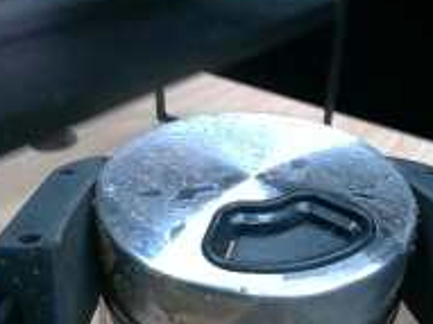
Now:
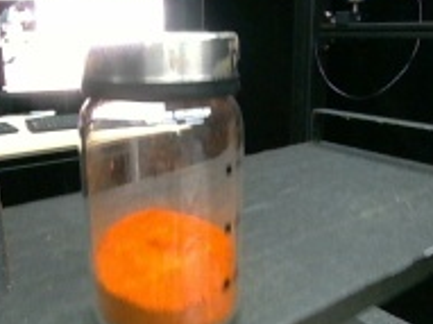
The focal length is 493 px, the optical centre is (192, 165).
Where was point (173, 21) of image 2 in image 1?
out of view
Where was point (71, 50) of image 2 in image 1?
out of view
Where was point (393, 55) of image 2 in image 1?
out of view
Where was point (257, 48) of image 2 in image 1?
out of view
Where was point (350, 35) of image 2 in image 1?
out of view
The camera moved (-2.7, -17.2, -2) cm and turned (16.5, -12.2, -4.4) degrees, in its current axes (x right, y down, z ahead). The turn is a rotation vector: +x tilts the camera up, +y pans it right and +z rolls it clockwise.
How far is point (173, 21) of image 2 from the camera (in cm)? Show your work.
In image 1: out of view, so can't triangulate
Estimated depth ≈ 253.1 cm
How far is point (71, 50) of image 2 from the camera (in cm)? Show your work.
In image 1: out of view, so can't triangulate
Estimated depth ≈ 206.7 cm
